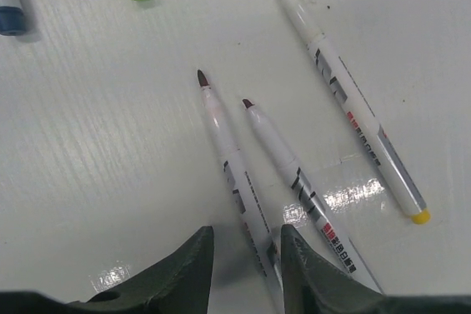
Operator: how much further does the gripper need to advance to be level with the white pen at [330, 65]
Answer in millimetres. No need to be exact.
Robot: Around 43 mm forward.
Operator: If the end effector travels 20 mm straight along where it's pointed, does it stop short of the yellow cap at [423, 217]?
Robot: no
Operator: How far do I need to slide sideways to line up with the yellow cap at [423, 217] (millimetres)? No need to be exact.
Robot: About 85 mm right, I think.
